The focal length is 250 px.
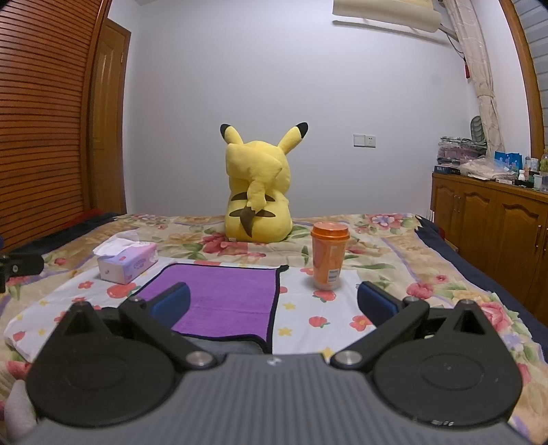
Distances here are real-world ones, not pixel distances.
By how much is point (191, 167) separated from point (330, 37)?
148.6cm

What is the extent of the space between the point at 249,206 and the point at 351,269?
14.65 inches

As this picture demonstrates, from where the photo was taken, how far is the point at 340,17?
1446mm

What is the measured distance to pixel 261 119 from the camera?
172.3 centimetres

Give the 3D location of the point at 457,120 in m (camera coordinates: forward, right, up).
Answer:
(1.535, 1.479, 0.848)

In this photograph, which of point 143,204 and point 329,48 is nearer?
point 329,48

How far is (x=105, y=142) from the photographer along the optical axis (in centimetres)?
157.9

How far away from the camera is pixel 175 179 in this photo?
1876 mm

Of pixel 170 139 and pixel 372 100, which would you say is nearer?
pixel 372 100

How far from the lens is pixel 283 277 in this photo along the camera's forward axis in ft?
1.895

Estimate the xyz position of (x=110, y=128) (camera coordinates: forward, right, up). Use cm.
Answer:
(161.1, -132.1, 77.4)

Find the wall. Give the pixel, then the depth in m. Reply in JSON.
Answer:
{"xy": [308, 86], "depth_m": 1.632}

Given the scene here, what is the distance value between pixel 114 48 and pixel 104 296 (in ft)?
6.996

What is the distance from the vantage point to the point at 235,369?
0.052 metres

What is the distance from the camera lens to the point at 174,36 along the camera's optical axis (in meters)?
1.562

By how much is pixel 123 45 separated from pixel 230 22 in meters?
0.974

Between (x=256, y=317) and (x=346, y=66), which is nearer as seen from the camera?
(x=256, y=317)

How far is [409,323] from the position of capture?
70 mm
